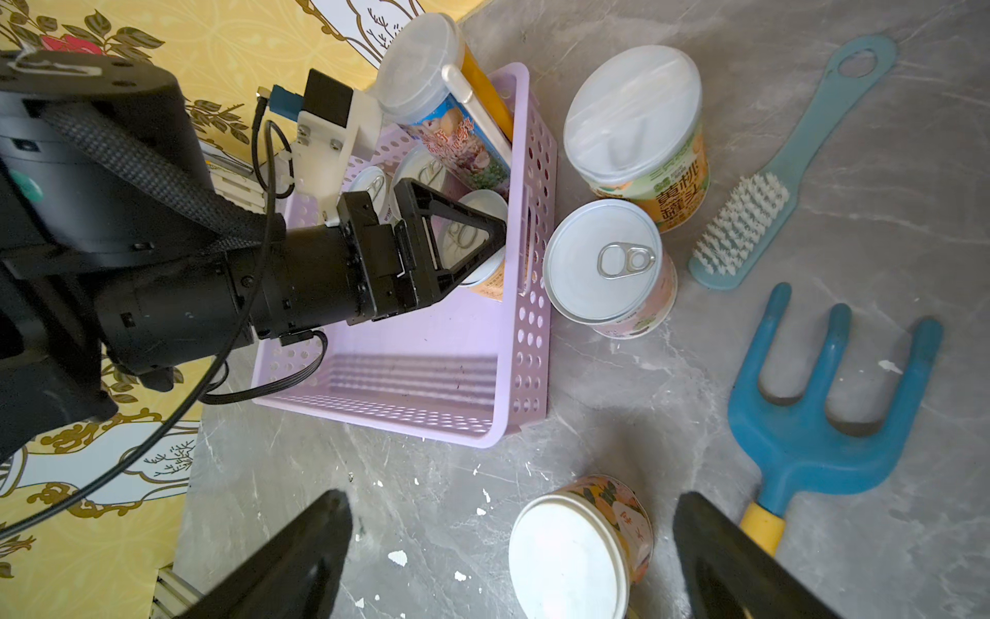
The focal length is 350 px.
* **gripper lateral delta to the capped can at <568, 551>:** Right 3.3 centimeters.
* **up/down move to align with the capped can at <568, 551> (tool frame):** Down 9.9 centimeters.
